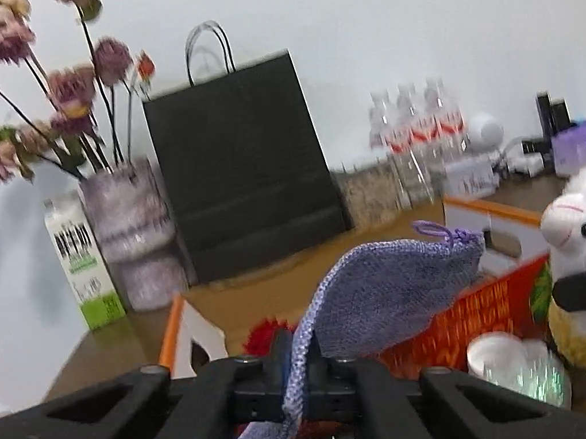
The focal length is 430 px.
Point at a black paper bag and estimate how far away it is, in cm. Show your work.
Location: (251, 191)
Edge pixels: (161, 170), (309, 116)
Apparent size = √((309 − 161)² + (170 − 116)²) = 158 px
Real size ≈ 25.3 cm
Depth = focal length × real size ÷ apparent size = 430 × 25.3 ÷ 158 = 68.9 cm
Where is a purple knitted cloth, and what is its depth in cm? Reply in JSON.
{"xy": [382, 292], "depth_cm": 16.0}
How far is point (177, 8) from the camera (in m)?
0.713
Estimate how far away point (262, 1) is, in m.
0.736
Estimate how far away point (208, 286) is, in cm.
46.4
